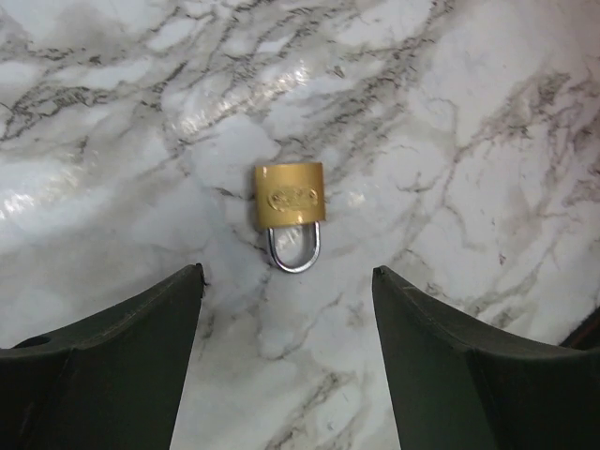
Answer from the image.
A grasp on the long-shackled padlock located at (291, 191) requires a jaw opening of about 3.5 centimeters.
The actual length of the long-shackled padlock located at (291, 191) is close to 5.7 centimeters.
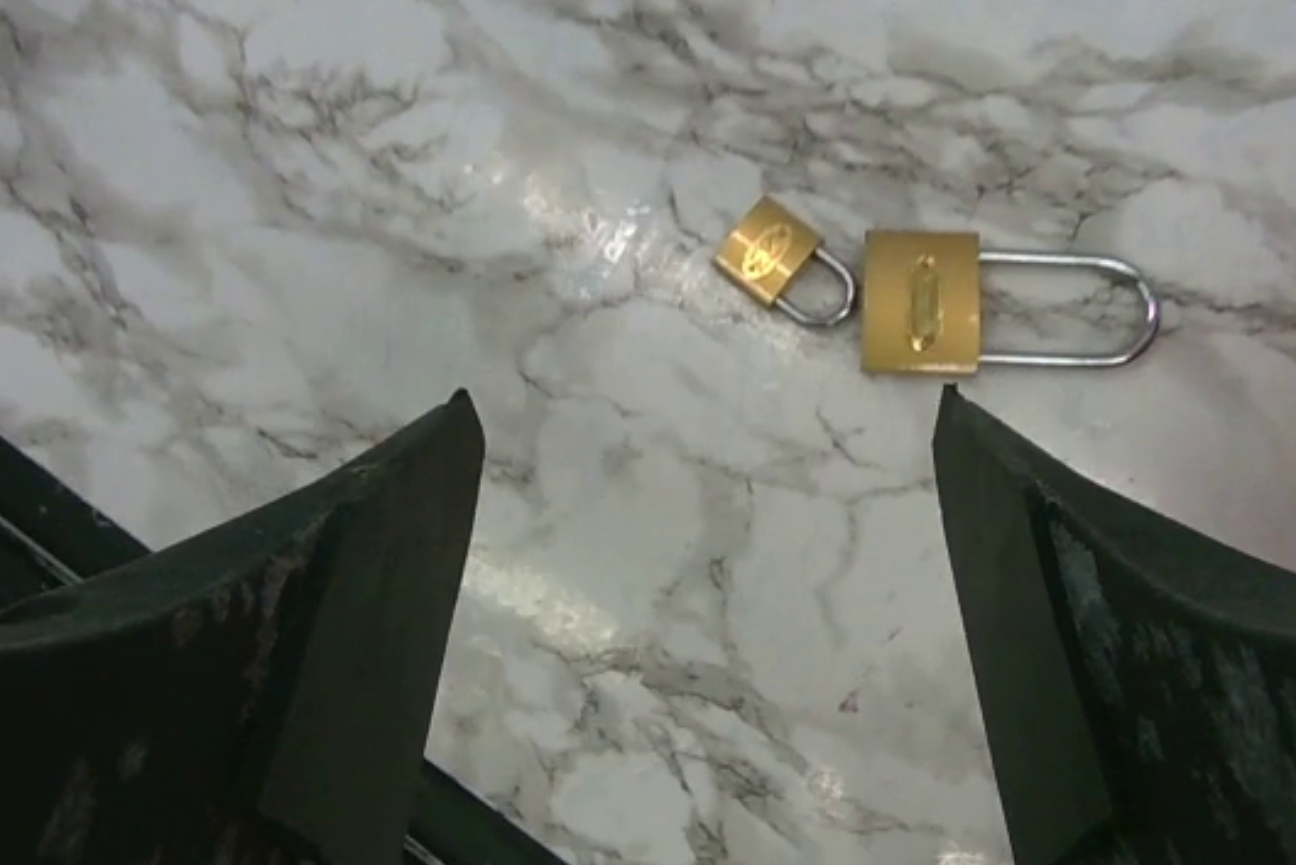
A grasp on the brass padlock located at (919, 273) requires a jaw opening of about 4.6 centimeters.
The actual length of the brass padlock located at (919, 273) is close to 11.6 centimeters.
